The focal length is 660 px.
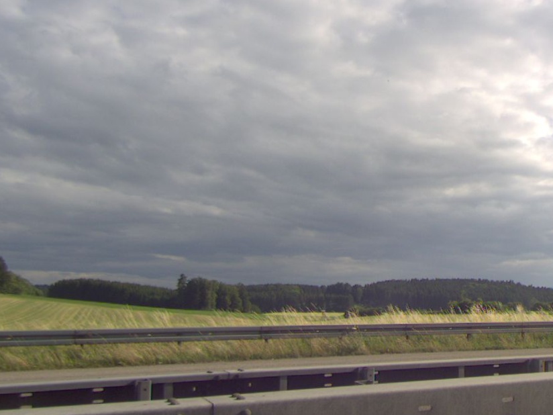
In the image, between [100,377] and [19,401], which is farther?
[100,377]

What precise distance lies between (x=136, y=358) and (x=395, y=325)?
6600 mm

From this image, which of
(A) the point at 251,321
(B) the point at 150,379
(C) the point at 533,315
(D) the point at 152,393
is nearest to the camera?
(D) the point at 152,393

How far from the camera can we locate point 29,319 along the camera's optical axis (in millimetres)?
15531

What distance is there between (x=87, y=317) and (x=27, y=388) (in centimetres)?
519

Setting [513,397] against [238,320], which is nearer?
[513,397]

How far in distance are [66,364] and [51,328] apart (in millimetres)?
990

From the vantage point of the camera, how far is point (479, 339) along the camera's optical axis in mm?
17825

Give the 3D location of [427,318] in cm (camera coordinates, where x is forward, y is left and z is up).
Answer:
(1764, -413, -291)

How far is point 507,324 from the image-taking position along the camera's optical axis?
728 inches

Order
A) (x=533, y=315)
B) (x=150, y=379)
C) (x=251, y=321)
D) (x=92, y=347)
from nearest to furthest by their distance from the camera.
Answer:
(x=150, y=379)
(x=92, y=347)
(x=251, y=321)
(x=533, y=315)

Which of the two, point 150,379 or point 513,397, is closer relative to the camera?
point 513,397

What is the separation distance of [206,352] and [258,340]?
1.33 meters

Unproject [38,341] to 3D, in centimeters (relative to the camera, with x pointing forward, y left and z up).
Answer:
(1522, 492, -279)

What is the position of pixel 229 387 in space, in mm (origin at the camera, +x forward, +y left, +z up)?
(10451, 715, -2690)

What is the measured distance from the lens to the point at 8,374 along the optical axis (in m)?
12.2

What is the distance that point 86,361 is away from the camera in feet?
47.6

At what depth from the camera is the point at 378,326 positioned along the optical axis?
17.1 m

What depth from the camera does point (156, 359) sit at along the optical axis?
47.6 feet

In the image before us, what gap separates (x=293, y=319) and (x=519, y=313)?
8.66 m

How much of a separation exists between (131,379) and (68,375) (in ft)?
4.22

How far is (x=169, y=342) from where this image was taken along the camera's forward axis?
15.5 m

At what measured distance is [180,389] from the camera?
33.2 feet
